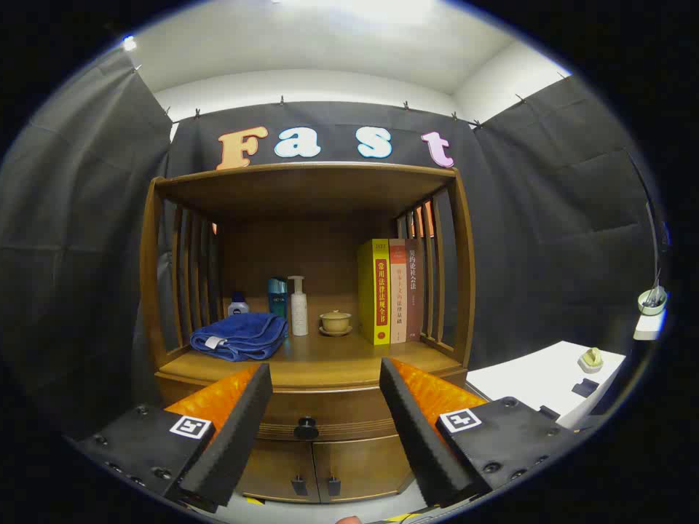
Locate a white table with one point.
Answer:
(542, 378)

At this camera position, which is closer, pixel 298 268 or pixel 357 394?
pixel 357 394

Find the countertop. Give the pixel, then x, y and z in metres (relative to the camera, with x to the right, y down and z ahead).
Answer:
(325, 360), at (-0.047, 0.238, 0.452)

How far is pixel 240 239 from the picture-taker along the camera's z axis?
2.203 ft

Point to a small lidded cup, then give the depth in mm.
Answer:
[334,322], 629 mm

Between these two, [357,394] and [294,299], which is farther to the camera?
[294,299]

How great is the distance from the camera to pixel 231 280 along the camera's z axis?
655mm

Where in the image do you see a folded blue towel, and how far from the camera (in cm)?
[239,337], 43.2 cm

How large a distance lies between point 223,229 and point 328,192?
39.5 centimetres

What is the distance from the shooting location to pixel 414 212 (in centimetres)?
61.1

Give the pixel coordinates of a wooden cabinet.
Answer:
(312,289)

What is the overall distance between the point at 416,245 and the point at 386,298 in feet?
0.562

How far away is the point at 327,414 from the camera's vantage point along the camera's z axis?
1.073 feet

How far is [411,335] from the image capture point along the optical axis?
1.854 feet

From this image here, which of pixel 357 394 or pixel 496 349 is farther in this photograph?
pixel 496 349

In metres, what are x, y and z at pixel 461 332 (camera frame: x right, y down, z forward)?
(0.217, 0.150, 0.389)

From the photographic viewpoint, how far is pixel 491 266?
1.007 metres

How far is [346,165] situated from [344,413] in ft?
1.666

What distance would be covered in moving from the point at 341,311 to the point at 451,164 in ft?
3.222

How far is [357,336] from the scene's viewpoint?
63.7cm

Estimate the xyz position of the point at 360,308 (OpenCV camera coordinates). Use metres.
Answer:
(0.033, 0.160, 0.690)

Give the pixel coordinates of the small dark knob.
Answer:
(305, 428)

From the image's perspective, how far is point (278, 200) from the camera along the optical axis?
52.4 centimetres
